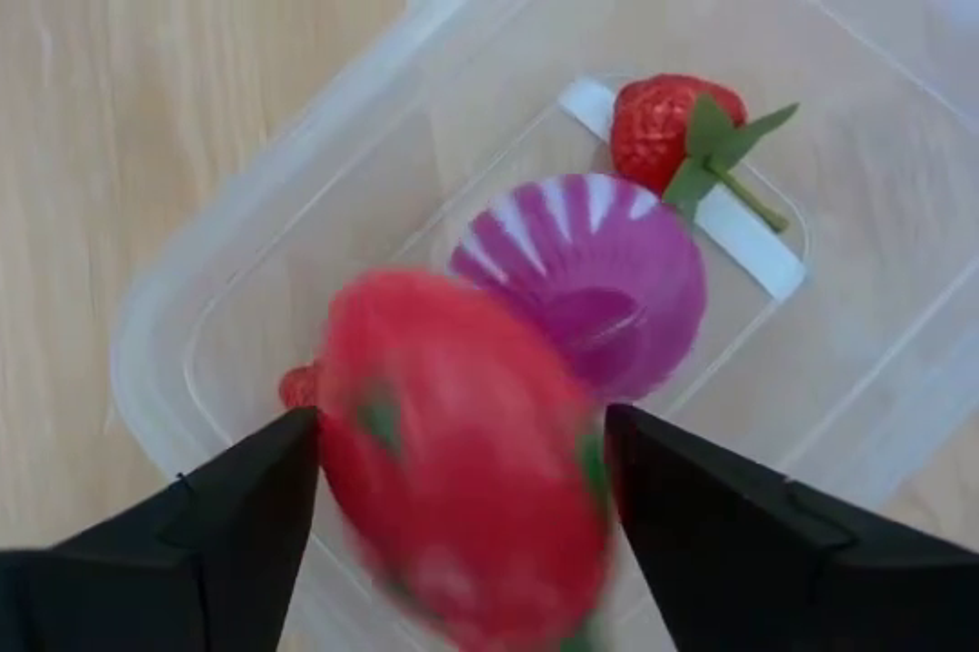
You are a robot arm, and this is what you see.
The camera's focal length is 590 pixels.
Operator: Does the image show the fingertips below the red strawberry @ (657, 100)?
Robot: yes
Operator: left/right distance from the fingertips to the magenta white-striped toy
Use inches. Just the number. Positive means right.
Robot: +0.8
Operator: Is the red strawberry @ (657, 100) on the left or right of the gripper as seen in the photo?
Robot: right
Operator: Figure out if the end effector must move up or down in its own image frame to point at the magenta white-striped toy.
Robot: up
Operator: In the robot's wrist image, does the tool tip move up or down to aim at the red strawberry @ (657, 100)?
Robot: up
